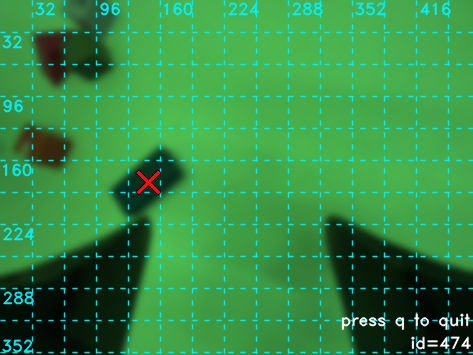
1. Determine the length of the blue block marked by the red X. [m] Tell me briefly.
close to 0.061 m
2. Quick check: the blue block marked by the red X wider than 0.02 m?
yep
